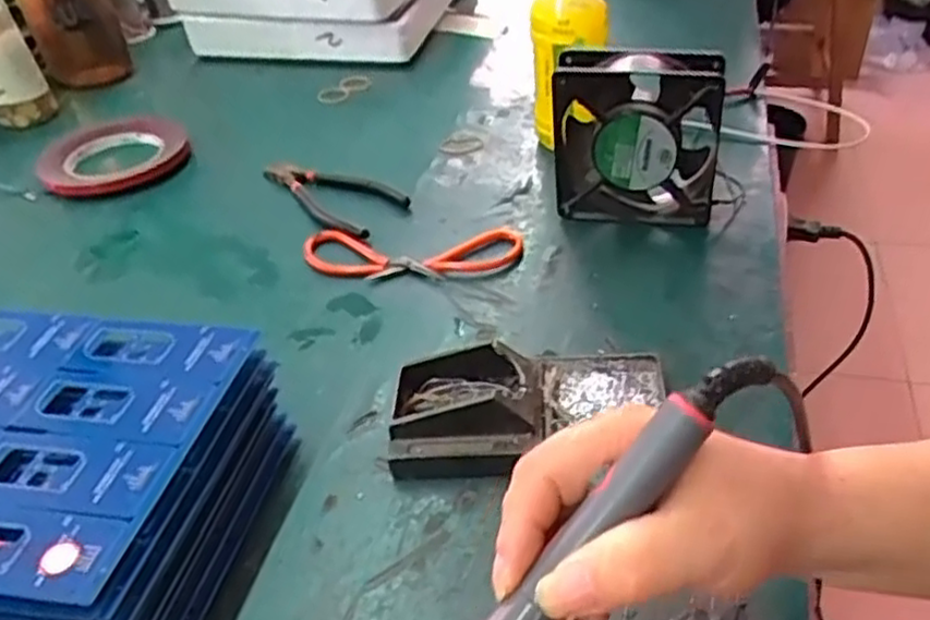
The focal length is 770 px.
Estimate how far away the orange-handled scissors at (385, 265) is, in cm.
58.4
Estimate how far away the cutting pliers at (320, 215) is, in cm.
64.7
